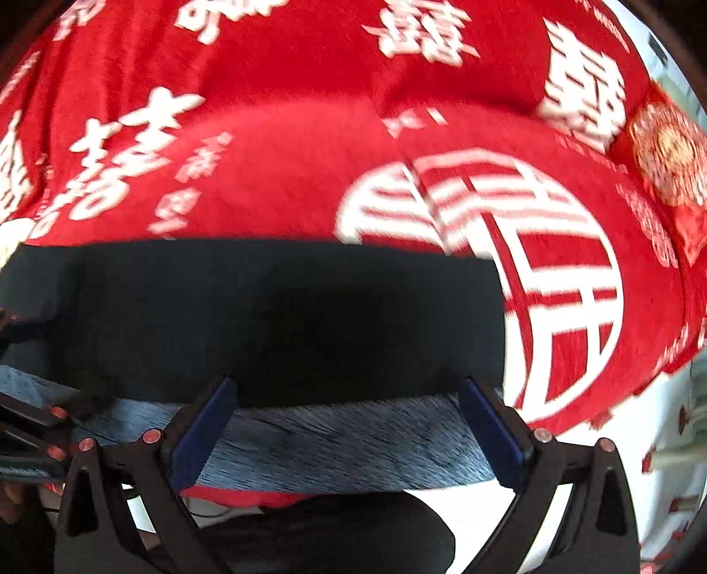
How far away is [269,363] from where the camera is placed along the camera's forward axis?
0.13m

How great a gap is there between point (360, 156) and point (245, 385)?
9.27 inches

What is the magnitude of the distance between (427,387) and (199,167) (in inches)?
11.22

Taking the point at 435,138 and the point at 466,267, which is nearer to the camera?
the point at 466,267

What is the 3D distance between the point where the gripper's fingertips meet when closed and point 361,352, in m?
0.01

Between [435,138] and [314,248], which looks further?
[435,138]

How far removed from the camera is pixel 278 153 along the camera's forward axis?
0.779 feet

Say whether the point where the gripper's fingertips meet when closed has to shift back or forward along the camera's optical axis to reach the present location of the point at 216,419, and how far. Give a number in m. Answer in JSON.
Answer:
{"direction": "back", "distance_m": 0.040}

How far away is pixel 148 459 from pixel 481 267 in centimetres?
19.3

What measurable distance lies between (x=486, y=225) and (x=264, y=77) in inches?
15.30

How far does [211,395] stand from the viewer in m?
0.09

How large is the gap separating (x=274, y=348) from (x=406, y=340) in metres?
0.07

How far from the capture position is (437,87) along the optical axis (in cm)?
33.5

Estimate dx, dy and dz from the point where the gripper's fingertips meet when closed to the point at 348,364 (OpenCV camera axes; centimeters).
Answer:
(0.0, -0.5, 0.5)

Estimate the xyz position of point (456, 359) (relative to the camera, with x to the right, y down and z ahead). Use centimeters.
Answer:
(6.1, 3.2, 13.9)

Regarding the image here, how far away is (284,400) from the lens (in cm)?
12.7

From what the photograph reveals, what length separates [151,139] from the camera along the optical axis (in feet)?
0.95

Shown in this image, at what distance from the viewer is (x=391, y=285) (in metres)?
0.15

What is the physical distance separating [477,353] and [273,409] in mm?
115

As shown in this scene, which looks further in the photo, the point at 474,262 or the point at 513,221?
the point at 513,221

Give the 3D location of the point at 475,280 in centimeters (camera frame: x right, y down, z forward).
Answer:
(8.1, -1.3, 15.8)

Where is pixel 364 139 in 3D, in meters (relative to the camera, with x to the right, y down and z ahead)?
(0.022, -0.188, 0.277)

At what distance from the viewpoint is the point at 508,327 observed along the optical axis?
162 millimetres

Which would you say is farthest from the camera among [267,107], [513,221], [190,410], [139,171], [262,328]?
[267,107]

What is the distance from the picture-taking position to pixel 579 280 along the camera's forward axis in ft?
0.56

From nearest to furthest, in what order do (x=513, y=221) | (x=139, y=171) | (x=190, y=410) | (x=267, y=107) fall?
(x=190, y=410) → (x=513, y=221) → (x=139, y=171) → (x=267, y=107)

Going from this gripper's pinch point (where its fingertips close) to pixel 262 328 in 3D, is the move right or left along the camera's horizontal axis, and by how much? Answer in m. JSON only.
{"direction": "left", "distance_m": 0.045}
